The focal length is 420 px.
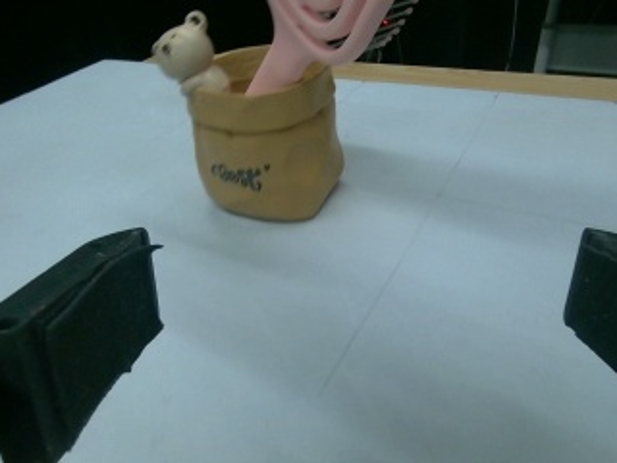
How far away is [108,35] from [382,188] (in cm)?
133.6

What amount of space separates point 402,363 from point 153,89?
407mm

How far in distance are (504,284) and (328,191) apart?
106 millimetres

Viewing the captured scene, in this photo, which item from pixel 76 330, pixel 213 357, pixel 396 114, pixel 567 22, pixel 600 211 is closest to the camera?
pixel 76 330

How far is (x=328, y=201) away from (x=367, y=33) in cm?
10.5

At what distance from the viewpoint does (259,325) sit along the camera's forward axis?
0.186 meters

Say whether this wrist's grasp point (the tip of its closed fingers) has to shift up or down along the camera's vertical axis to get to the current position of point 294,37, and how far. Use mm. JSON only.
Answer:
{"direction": "up", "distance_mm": 92}

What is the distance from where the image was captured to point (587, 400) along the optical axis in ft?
0.452

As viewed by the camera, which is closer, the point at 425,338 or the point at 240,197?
the point at 425,338

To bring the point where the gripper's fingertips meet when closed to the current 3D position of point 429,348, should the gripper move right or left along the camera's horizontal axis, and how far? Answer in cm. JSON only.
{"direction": "right", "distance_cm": 3.4}

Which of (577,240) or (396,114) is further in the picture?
(396,114)

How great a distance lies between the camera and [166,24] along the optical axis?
4.636 feet

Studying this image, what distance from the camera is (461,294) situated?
0.181 meters

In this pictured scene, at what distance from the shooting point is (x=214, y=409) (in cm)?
15.8

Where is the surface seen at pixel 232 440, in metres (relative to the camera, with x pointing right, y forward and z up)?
(-0.027, 0.148, -0.073)

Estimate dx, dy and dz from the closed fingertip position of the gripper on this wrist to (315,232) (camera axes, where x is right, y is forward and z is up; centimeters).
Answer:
(-0.9, 11.8, 0.6)

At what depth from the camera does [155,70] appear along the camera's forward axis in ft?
1.654

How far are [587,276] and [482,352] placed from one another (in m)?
0.088

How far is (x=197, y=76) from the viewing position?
201mm

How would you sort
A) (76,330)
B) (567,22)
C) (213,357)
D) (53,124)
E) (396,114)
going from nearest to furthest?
(76,330)
(213,357)
(396,114)
(53,124)
(567,22)

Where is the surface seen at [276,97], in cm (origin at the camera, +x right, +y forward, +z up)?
(-1.4, 19.3, 6.1)

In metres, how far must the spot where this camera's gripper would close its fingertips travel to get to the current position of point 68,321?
0.069

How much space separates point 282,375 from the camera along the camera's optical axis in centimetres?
16.4

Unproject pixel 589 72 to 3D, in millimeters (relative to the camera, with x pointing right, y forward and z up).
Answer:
(974, 1405, 552)

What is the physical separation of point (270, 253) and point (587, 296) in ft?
0.522

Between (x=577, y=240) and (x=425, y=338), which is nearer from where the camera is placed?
(x=425, y=338)

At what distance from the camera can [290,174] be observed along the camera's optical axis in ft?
0.712
